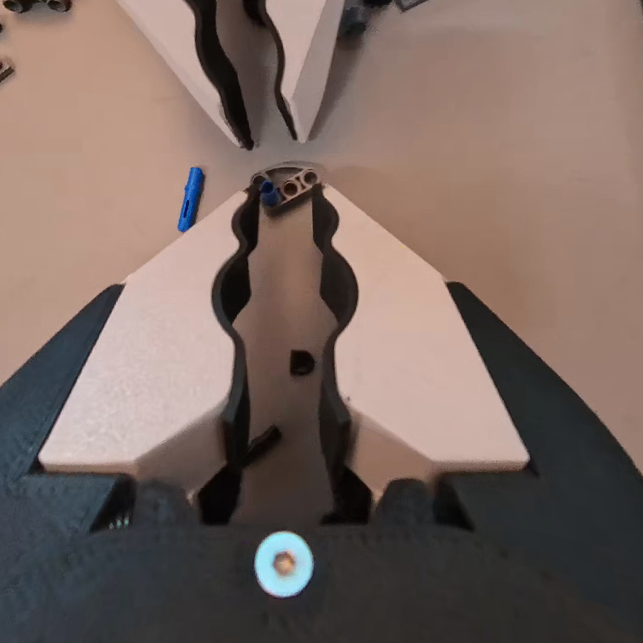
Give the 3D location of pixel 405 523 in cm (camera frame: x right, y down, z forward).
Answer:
(0.9, 2.3, 6.2)

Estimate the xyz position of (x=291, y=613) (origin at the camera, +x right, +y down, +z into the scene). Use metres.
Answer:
(-0.003, 0.027, 0.052)

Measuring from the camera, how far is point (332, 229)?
0.113 m

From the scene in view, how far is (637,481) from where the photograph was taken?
0.226ft

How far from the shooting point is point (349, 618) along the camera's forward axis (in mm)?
52

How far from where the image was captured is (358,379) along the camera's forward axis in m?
0.077

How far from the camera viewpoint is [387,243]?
0.106m

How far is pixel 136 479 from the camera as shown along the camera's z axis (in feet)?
0.213

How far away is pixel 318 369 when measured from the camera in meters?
0.163

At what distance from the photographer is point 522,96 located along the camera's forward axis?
0.169 meters

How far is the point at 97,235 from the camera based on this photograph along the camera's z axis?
0.163 meters
